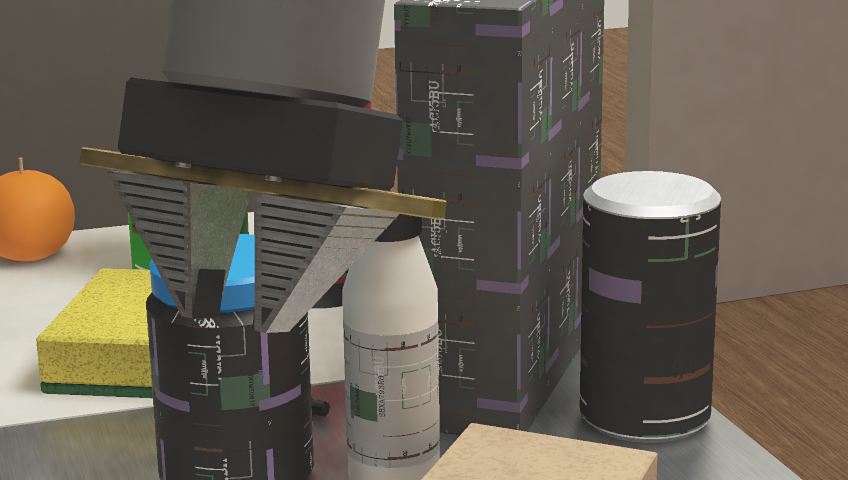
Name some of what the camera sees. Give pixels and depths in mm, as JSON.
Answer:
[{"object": "jar", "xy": [228, 387], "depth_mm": 727}, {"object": "can", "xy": [648, 305], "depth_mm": 783}]

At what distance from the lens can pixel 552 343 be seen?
858mm

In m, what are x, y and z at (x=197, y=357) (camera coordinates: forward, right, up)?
(0.724, -0.099, -0.052)

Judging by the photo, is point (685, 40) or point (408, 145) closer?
point (408, 145)

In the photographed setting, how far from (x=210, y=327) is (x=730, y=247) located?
2675 millimetres

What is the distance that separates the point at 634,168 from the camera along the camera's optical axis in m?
3.239

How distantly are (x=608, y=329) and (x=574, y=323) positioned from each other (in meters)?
0.108

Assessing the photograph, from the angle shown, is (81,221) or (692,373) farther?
(81,221)

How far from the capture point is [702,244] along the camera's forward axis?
0.781 metres

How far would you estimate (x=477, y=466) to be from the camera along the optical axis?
73.4 cm

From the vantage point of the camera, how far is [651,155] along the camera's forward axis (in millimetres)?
3175

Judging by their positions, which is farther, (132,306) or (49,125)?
(49,125)

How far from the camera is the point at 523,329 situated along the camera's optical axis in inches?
31.38

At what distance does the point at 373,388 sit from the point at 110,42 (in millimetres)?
681

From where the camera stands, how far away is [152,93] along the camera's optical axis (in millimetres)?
524

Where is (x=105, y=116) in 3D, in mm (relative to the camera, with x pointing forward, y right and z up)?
(1360, -262, 102)

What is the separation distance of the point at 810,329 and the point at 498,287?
2.517 metres

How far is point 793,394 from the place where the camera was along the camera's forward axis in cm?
291.2
